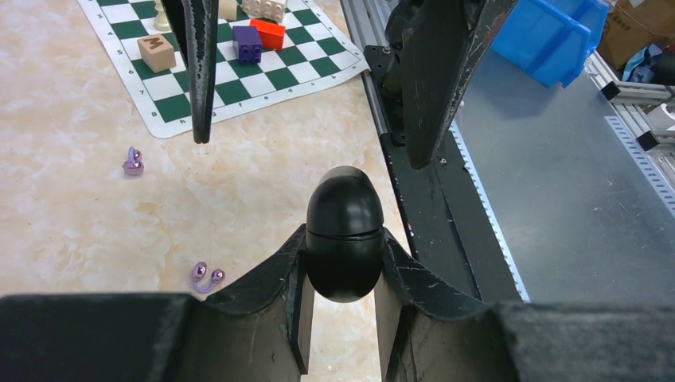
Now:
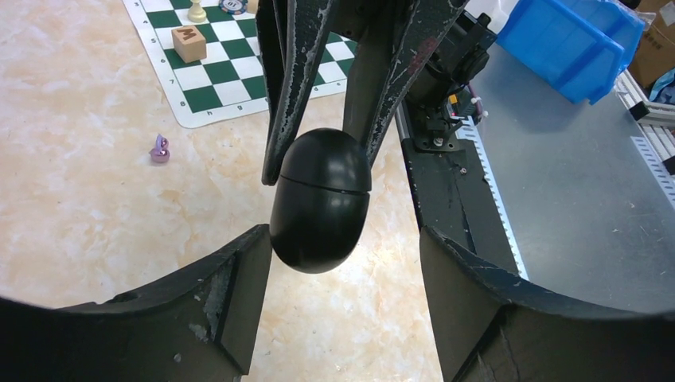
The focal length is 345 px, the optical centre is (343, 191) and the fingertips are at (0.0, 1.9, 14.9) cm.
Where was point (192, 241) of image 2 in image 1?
[172, 253]
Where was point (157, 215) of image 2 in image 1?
[134, 229]
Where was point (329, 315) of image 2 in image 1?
[317, 316]
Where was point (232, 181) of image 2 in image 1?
[210, 188]
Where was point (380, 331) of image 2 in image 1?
[369, 327]
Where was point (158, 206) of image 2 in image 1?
[135, 220]
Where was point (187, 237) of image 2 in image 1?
[167, 249]
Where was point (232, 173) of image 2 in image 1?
[209, 180]
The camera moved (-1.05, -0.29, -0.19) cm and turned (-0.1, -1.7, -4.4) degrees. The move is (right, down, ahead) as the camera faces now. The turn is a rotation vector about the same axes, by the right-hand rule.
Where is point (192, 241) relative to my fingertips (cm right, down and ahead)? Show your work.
In image 1: (172, 253)
Lens distortion: small
With the camera's turn undone = (172, 253) rotated by (0.1, 1.7, 4.4) degrees = (180, 239)
Shift in x = 180 - 192 = -12 px
Pixels from centre = 180 - 343 = -163 px
Depth = (focal length · move right - pixels from centre · move ahead) / shift = (345 · (-1.05) - (-163) · (-0.19)) / (-12) = (-362.25 - 30.97) / (-12) = -393.22 / (-12) = 32.8 cm
Right of the camera = (x - centre x) · depth / focal length = (192 - 343) · 32.8 / 345 = -14.4 cm
Down from the camera = (y - centre y) · depth / focal length = (241 - 191) · 32.8 / 345 = 4.8 cm
Offset = (right, down, depth) - fingertips = (-14.4, 4.8, 32.8) - (0.0, 1.9, 14.9) = (-14.4, 2.9, 17.9) cm
Between the fingers? no
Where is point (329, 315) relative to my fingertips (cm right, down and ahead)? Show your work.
In image 1: (317, 316)
Lens distortion: small
With the camera's turn undone = (317, 316) rotated by (0.1, 1.7, 4.4) degrees = (318, 313)
Shift in x = 318 - 329 = -11 px
Pixels from centre = 318 - 343 = -25 px
Depth = (focal length · move right - pixels from centre · move ahead) / shift = (345 · (-1.05) - (-25) · (-0.19)) / (-11) = (-362.25 - 4.75) / (-11) = -367 / (-11) = 33.4 cm
Right of the camera = (x - centre x) · depth / focal length = (329 - 343) · 33.4 / 345 = -1.4 cm
Down from the camera = (y - centre y) · depth / focal length = (315 - 191) · 33.4 / 345 = 12.0 cm
Offset = (right, down, depth) - fingertips = (-1.4, 12.0, 33.4) - (0.0, 1.9, 14.9) = (-1.4, 10.1, 18.5) cm
Between the fingers? no
